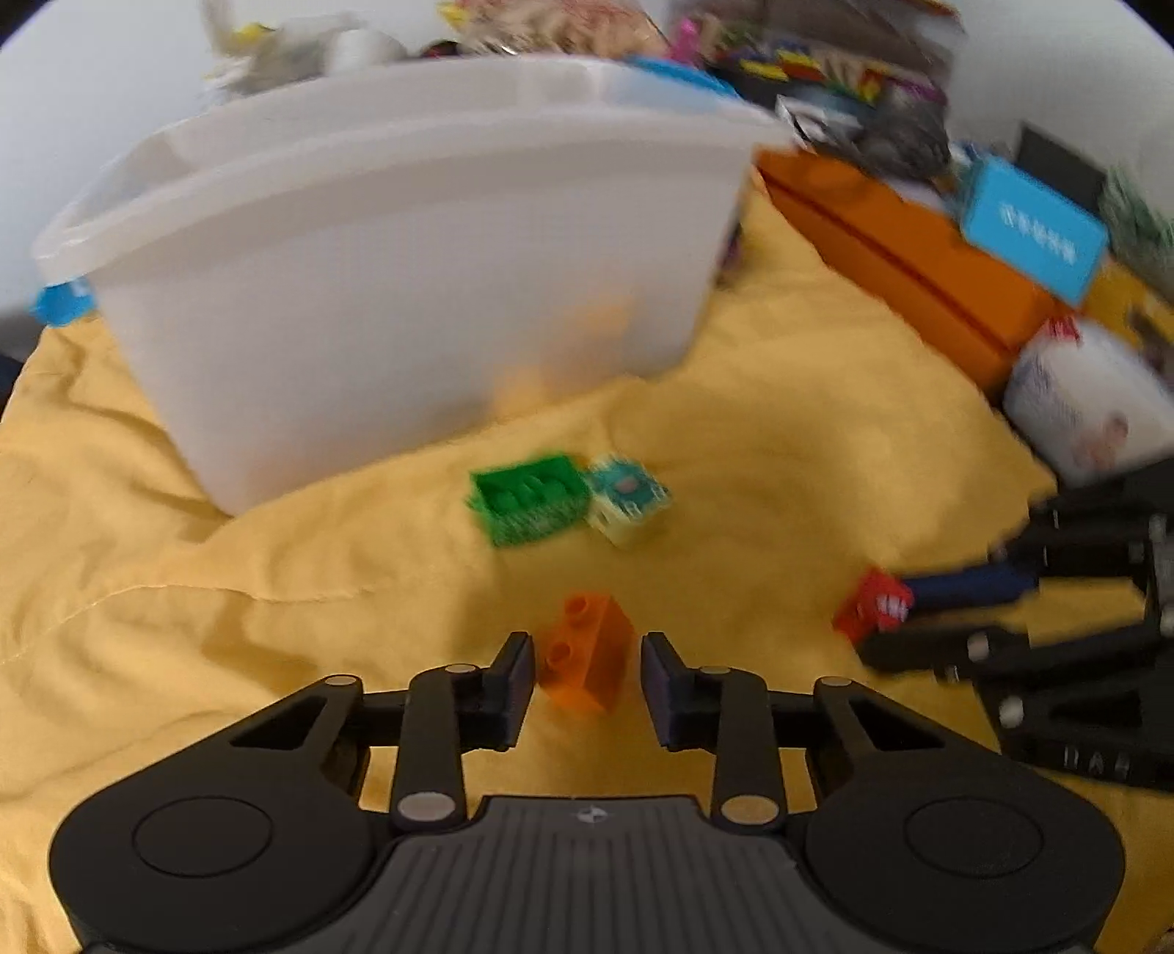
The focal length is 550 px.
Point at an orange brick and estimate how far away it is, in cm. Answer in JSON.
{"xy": [587, 660], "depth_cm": 14.3}
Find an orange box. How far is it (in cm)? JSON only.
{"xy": [902, 249], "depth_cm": 30.5}
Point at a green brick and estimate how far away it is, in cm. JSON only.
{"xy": [530, 498], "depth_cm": 17.7}
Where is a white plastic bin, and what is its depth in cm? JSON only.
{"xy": [409, 243], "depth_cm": 13.6}
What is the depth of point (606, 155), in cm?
14.1
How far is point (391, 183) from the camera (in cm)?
11.6
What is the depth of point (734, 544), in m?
0.193
